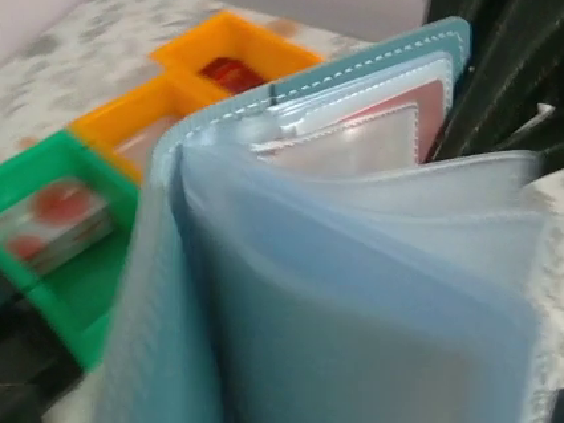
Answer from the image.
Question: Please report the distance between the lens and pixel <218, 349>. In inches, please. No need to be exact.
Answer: 4 in

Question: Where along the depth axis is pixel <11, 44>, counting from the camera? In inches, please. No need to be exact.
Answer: 27 in

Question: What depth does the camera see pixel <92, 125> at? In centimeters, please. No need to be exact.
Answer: 53 cm

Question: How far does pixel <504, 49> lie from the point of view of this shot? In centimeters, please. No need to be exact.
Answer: 14 cm

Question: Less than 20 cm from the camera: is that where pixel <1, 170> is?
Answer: no

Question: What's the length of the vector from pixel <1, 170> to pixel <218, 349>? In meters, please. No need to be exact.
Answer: 0.46 m

